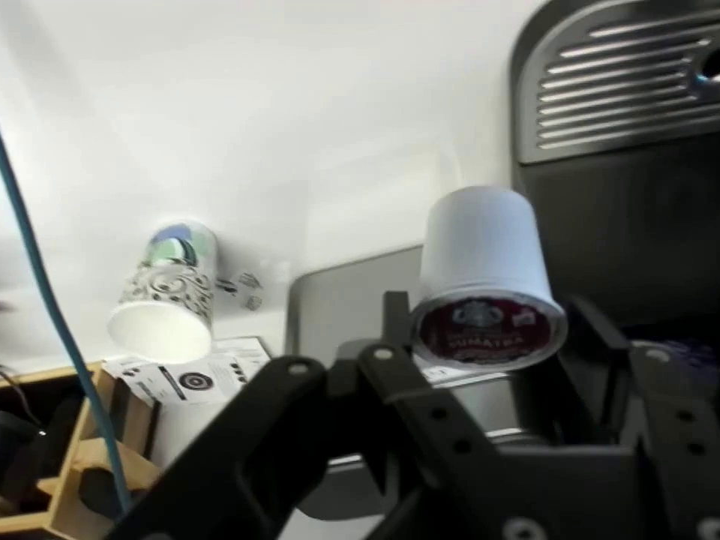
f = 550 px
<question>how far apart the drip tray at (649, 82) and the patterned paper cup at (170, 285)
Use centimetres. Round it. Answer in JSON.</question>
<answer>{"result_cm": 41}</answer>
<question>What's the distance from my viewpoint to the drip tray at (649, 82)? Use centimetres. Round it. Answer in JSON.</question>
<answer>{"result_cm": 39}</answer>
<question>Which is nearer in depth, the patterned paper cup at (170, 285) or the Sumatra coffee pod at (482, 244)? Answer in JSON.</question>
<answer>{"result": "Sumatra coffee pod"}</answer>
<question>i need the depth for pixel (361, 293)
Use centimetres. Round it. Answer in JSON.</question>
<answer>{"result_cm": 55}</answer>
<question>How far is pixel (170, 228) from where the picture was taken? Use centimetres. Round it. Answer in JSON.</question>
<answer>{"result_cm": 53}</answer>
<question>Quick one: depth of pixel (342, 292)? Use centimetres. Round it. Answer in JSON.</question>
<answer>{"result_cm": 56}</answer>
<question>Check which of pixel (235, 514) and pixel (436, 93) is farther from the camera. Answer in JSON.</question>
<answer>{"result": "pixel (436, 93)"}</answer>
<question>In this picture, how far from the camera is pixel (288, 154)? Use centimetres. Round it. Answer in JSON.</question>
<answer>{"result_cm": 49}</answer>
